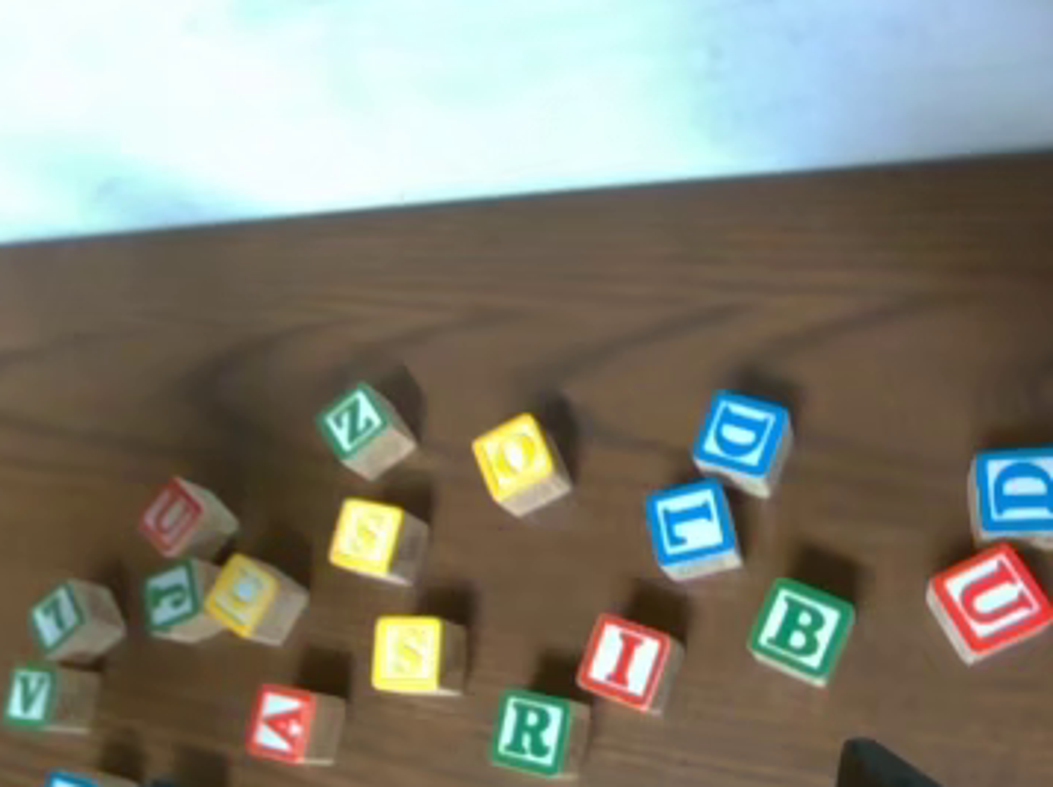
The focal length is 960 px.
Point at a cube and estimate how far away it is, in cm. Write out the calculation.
Location: (992, 611)
Edges: (941, 626), (1033, 580)
Apparent size = √((1033 − 941)² + (626 − 580)²) = 103 px
Physical size ≈ 3.4 cm
Depth = focal length × physical size / apparent size = 960 × 3.4 / 103 = 31.7 cm
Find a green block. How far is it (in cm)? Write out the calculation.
Location: (803, 626)
Edges: (759, 613), (840, 647)
Apparent size = √((840 − 759)² + (647 − 613)²) = 88 px
Physical size ≈ 3.1 cm
Depth = focal length × physical size / apparent size = 960 × 3.1 / 88 = 33.8 cm
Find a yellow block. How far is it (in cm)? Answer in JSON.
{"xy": [364, 543], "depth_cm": 42.5}
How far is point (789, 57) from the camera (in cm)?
36.7
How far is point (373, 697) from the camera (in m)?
0.44
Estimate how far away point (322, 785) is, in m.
0.43
